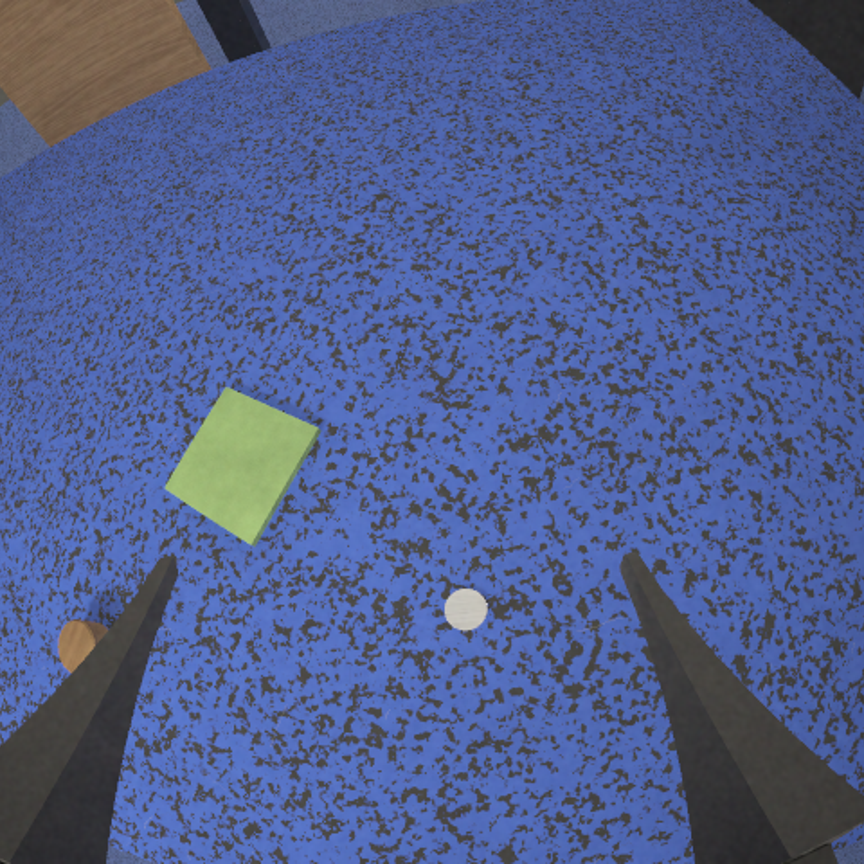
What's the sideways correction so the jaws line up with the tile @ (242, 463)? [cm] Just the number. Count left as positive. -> +9.7
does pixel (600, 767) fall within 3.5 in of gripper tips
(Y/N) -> N
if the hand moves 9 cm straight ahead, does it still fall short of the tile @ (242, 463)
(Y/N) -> Y
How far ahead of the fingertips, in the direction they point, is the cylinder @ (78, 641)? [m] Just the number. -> 0.086
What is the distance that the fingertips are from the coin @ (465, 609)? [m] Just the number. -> 0.159
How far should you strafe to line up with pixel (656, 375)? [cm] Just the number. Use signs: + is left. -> -15.6
